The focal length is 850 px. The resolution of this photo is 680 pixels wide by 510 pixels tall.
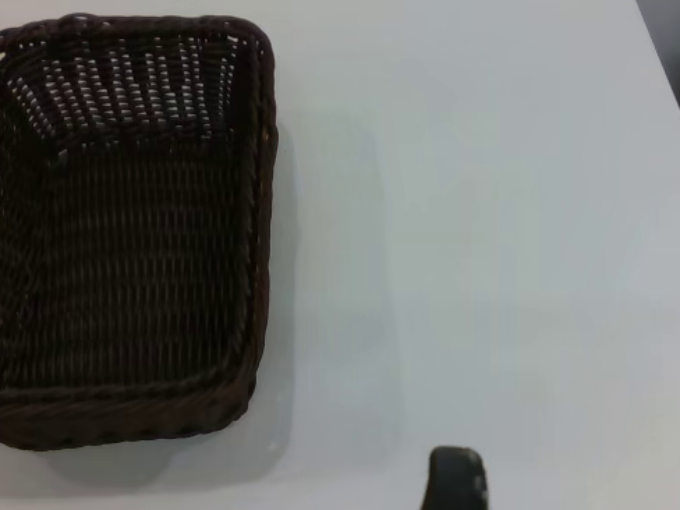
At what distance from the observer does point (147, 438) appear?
1.603 ft

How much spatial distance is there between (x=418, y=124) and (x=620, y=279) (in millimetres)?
191

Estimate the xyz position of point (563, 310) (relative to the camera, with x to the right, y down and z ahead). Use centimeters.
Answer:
(14.6, 3.6, 54.8)

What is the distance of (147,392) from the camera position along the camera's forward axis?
42.0 cm

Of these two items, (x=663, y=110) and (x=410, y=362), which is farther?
(x=663, y=110)

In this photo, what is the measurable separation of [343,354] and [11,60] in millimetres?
300

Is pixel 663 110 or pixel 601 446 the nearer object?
pixel 601 446

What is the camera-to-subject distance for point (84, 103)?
24.51 inches

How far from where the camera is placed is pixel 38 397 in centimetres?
42.2

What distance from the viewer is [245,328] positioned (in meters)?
0.44

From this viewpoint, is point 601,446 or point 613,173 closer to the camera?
point 601,446

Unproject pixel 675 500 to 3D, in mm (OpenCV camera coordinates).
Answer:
(190, 140, 474)

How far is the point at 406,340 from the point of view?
53.6 cm

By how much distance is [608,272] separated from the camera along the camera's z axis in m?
0.56

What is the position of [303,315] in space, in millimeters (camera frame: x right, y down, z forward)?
(-24, 39, 548)

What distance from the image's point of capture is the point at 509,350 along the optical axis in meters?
0.53

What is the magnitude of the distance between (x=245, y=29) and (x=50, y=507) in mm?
323

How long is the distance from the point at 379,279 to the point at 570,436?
0.16 metres

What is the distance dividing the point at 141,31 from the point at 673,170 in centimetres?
38.9

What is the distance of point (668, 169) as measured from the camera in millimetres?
617

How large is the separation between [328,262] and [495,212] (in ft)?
0.41
